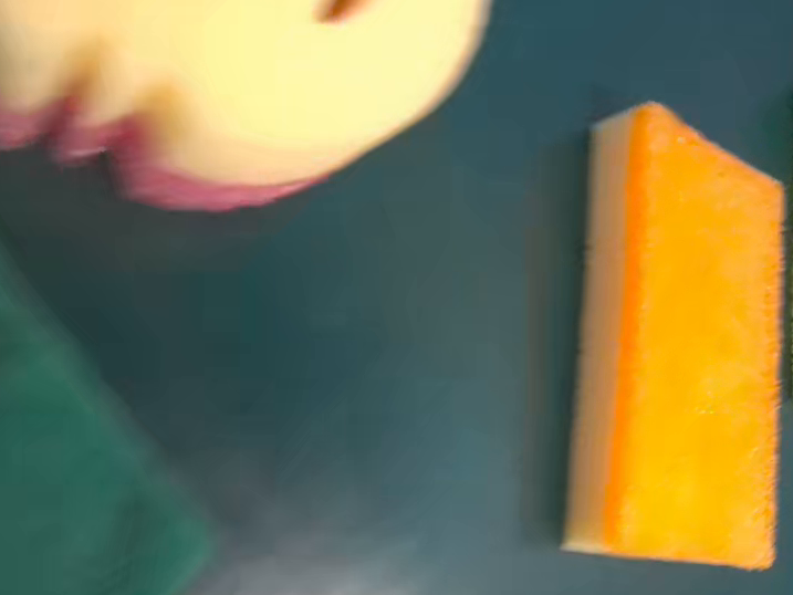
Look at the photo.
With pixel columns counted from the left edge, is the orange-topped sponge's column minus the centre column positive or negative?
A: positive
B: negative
A: positive
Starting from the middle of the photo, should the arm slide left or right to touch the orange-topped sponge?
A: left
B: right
B: right
